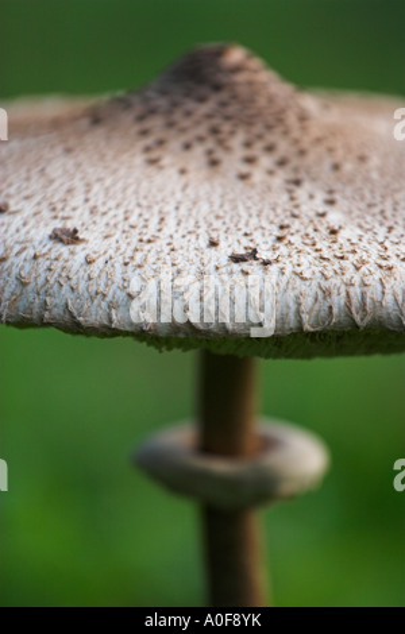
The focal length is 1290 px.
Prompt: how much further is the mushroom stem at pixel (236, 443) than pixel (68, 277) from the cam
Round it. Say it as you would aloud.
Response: Seven centimetres

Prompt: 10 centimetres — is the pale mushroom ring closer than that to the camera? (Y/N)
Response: N

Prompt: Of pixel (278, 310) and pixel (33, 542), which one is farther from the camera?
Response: Pixel (33, 542)

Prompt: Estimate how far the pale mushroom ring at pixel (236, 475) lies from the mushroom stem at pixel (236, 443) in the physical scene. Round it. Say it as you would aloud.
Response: One centimetre

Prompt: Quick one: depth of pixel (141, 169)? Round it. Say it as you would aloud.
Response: Twenty-four centimetres

